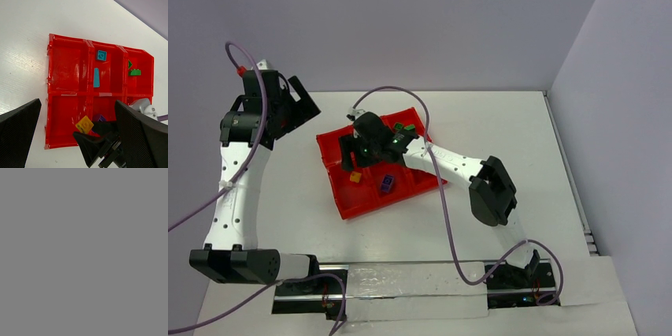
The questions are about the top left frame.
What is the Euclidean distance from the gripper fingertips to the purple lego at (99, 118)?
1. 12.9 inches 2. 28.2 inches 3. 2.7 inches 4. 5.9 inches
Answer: 1.
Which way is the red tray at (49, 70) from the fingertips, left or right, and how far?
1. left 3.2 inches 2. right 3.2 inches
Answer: 1.
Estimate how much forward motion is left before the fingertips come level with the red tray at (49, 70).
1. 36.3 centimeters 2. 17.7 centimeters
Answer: 2.
